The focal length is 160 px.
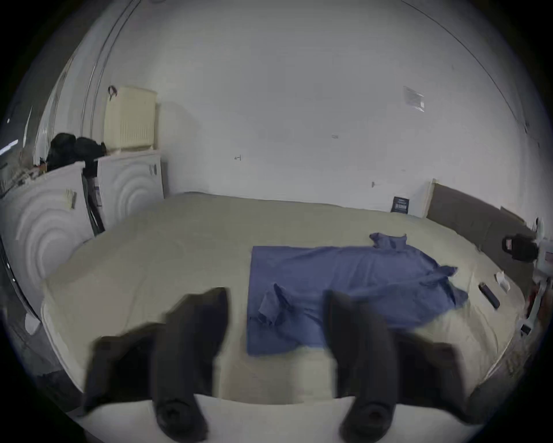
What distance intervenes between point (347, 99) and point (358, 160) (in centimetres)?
44.5

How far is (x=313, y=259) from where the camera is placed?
0.448 metres

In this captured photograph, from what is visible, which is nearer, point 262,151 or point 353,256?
point 353,256

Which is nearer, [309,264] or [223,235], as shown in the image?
[309,264]

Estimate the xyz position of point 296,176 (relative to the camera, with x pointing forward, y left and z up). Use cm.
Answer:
(108.3, -13.1, 31.0)

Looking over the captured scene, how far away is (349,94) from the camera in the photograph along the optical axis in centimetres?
82.8

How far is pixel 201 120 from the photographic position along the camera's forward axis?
0.970 meters

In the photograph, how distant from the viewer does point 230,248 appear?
0.489m

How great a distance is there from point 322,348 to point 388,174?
1241 millimetres

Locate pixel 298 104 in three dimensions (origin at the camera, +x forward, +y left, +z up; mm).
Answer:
(897, -145, 781)

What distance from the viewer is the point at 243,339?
23.2 centimetres

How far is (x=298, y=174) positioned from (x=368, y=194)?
1.792ft

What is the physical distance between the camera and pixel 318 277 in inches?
15.13

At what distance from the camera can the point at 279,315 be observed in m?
0.277

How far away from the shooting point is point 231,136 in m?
1.012

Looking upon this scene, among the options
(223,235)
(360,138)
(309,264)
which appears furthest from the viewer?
(360,138)

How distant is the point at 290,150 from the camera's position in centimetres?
102.2

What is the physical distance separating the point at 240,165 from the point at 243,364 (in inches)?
43.66

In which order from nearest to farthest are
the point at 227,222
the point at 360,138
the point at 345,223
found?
the point at 227,222
the point at 345,223
the point at 360,138

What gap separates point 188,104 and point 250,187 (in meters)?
0.846

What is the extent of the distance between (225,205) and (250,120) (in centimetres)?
60.6

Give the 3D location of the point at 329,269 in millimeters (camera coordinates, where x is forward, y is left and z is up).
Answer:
(410, -139, -126)

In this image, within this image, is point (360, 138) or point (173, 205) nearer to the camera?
point (173, 205)
